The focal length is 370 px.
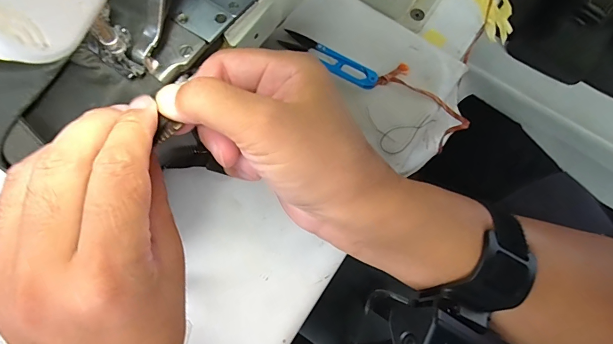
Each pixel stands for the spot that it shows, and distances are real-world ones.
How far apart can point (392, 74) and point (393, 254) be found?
0.198 metres

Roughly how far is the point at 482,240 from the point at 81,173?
0.197 meters

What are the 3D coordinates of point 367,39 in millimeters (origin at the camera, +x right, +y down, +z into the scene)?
(59, -129, 357)

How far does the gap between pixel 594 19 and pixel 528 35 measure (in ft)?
0.360

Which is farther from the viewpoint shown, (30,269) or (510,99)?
(510,99)

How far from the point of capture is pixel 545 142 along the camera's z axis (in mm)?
648

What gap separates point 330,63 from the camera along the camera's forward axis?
351 mm

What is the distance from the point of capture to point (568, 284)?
214mm

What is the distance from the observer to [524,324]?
222 millimetres

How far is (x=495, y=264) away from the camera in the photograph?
0.199 m

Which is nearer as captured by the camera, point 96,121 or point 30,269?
point 30,269

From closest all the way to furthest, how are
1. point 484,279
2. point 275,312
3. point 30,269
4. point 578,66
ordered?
point 30,269 → point 484,279 → point 275,312 → point 578,66

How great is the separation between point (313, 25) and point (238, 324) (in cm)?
28.1

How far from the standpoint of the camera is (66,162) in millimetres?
142

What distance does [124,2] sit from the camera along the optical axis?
184 millimetres

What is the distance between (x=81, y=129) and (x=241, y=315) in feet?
0.633

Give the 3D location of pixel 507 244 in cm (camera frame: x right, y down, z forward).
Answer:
(11.2, 4.1, 20.5)

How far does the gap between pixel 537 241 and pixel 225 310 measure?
0.738 ft

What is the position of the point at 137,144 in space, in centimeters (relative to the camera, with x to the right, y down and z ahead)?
(-7.1, -1.2, 15.5)

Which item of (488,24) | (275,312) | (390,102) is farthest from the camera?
(488,24)

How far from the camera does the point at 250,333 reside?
0.943 feet

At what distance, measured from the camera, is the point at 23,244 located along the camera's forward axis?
0.436ft

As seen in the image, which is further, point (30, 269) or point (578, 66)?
point (578, 66)
